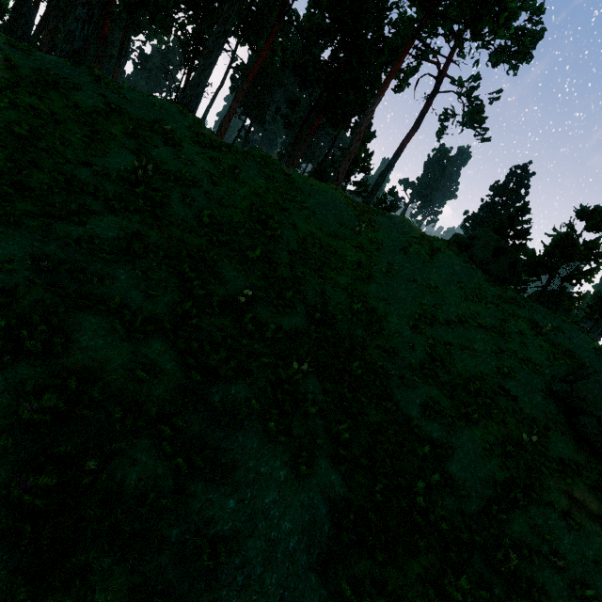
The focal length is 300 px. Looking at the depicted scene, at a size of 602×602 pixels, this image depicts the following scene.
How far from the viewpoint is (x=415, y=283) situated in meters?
15.5

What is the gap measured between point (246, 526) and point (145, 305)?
530 centimetres

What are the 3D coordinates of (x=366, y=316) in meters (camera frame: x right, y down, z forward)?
(2.93, 0.70, 13.51)

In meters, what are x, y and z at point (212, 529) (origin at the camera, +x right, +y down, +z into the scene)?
(-1.52, 3.90, 5.14)

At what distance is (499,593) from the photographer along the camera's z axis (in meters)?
7.19

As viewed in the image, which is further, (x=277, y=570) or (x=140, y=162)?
(x=140, y=162)

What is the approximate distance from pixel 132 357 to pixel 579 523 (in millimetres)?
12936

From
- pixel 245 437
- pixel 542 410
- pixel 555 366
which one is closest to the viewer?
pixel 245 437

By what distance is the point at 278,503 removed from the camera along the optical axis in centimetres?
569

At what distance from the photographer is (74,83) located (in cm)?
1311

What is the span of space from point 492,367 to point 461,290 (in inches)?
176

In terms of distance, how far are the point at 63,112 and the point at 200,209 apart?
6.34 meters

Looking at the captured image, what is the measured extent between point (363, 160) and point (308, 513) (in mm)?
49420

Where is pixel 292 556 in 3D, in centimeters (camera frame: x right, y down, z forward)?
(-16, 453, 534)

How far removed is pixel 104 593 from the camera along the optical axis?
4172mm

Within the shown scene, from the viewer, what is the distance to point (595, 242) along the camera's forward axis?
24.0 metres

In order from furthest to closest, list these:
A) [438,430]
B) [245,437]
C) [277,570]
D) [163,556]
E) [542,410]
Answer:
[542,410]
[438,430]
[245,437]
[277,570]
[163,556]

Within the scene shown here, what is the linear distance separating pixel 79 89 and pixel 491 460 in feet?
71.2

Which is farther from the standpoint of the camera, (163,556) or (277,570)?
(277,570)

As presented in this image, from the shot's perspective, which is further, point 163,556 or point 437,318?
point 437,318

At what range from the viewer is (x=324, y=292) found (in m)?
13.2

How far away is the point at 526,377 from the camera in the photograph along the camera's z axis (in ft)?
42.2

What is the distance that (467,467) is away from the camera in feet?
30.8
